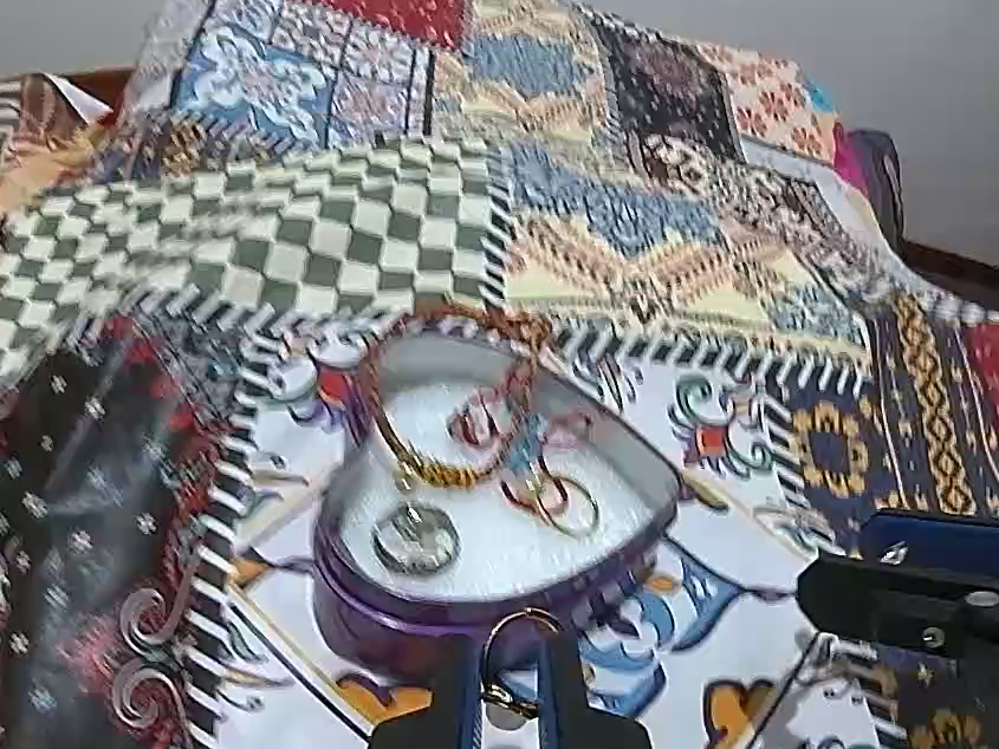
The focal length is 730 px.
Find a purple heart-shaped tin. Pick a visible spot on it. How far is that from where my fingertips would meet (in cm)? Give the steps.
Where the fingertips would meet: at (513, 665), depth ≈ 13.1 cm
Purple heart-shaped tin: at (393, 624), depth ≈ 16.2 cm
Ahead = object depth − fingertip depth = 16.2 − 13.1 = 3.1 cm
Right of the fingertips ≈ -2.7 cm
Down from the fingertips ≈ -0.1 cm
Distance = √(ahead² + right² + down²) = √(3.1² + (-2.7)² + (-0.1)²) = 4.1 cm
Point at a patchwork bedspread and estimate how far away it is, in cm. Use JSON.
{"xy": [760, 471], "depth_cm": 26.8}
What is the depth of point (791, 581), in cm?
23.0
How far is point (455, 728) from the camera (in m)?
0.094
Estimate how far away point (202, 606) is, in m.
0.184
